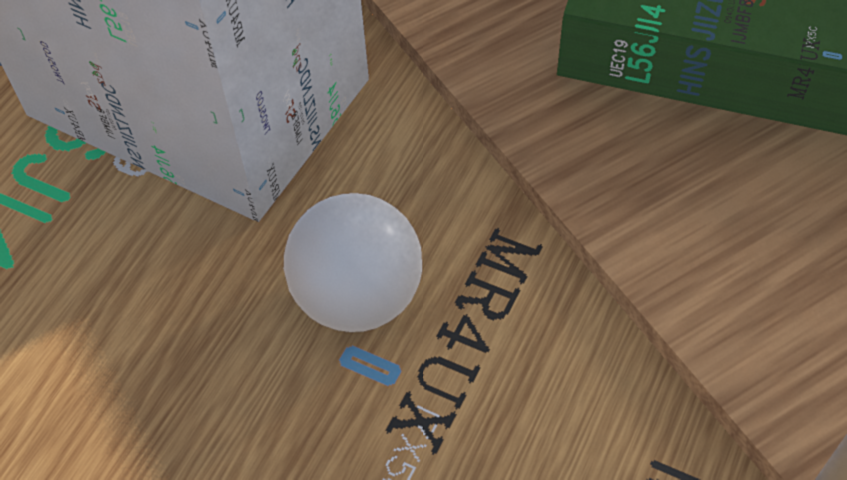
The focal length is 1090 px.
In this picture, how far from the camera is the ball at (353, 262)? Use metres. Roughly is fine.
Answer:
0.30 m.
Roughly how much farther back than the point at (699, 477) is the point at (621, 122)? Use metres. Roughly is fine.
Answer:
0.06 m.
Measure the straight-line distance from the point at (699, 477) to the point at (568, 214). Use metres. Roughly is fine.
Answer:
0.09 m.
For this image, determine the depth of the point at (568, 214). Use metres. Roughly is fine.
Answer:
0.34 m.
